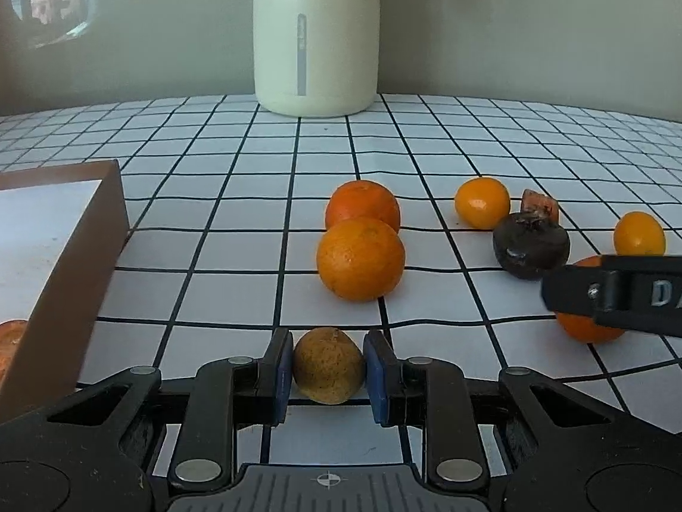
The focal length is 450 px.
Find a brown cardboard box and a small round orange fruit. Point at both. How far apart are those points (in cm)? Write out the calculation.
Brown cardboard box: at (43, 373), depth ≈ 12.3 cm
Small round orange fruit: at (360, 257), depth ≈ 18.6 cm
Offset in the image plane ≈ 11.6 cm
Depth offset = 18.6 − 12.3 = 6.3 cm
Distance = √(offset in the image plane² + depth offset²) = √(11.6² + 6.3²) = 13.2 cm
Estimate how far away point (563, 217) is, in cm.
27.3
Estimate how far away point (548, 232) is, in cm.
20.9
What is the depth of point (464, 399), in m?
0.08
